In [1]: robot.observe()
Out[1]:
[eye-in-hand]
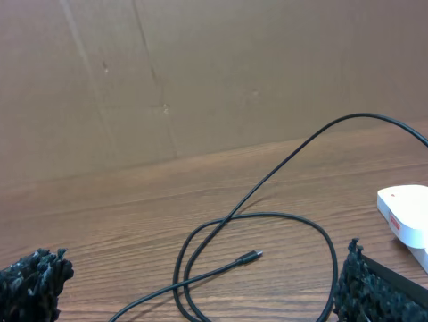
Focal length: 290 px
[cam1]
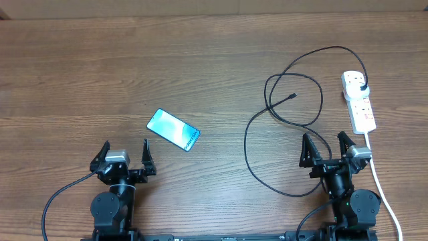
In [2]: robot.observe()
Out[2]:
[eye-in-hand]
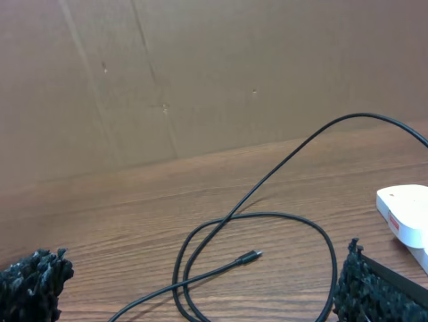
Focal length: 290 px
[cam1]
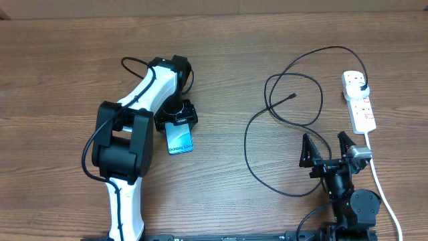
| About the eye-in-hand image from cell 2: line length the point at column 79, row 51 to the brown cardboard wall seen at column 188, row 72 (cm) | 23.0 |
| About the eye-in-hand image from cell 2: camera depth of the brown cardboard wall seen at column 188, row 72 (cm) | 58.1 |
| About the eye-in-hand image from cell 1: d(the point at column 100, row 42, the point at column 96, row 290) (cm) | 46.3 |
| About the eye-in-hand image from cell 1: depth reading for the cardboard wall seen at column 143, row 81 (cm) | 59.7 |
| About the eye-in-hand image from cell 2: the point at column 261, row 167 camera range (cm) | 54.1 |
